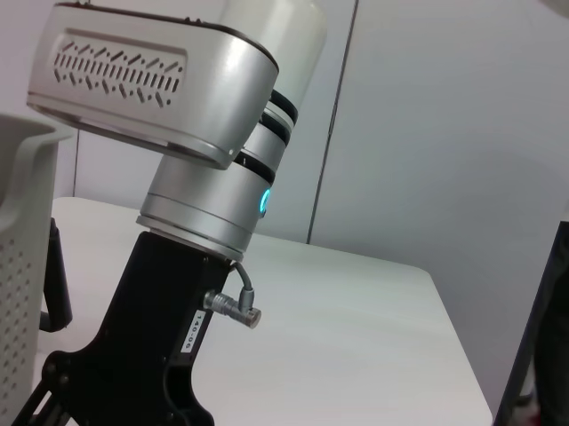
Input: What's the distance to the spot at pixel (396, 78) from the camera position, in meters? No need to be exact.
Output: Roughly 0.80 meters
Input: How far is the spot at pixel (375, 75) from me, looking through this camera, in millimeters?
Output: Roughly 798 millimeters
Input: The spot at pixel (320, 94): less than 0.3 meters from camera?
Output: No
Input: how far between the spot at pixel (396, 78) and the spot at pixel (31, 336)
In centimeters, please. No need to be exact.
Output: Roughly 63 centimeters
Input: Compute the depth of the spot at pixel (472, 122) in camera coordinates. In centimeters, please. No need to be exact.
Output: Roughly 80 centimeters
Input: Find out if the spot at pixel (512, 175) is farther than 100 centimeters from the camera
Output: No
